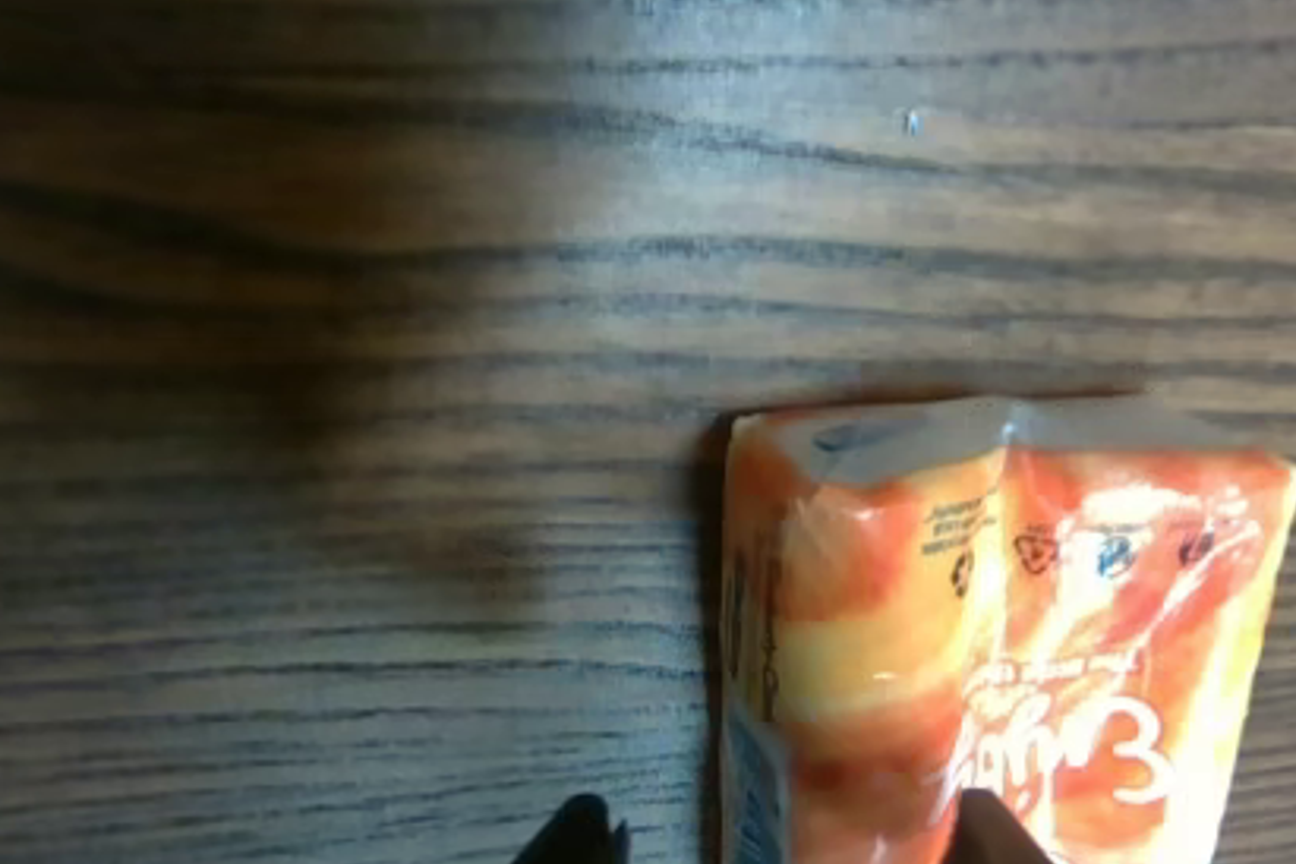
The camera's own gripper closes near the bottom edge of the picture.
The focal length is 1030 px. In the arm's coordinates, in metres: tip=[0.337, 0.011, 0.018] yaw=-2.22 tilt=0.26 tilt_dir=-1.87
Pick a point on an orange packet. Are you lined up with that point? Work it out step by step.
Orange packet: at (1016, 673)
Where the gripper would land: (753, 846)
Error right in the image ≈ 0.024 m
Error up in the image ≈ 0.016 m
Image right, in the arm's axes = (cos(yaw), sin(yaw)) = (cos(-2.22), sin(-2.22)) = (-0.605, -0.797)
Image up, in the arm's axes = (-sin(yaw), cos(yaw)) = (0.797, -0.605)
Move = error right * image right + error up * image up = 0.024 * (-0.605, -0.797) + 0.016 * (0.797, -0.605) = (-0.002, -0.029) m
New position = tip + move = (0.337, 0.011) + (-0.002, -0.029) = (0.335, -0.018) m
Length of the move = sqrt((-0.002)^2 + (-0.029)^2) = 0.029 m
Lined up (within 0.02 m)? 0.029 >= 0.02, so no
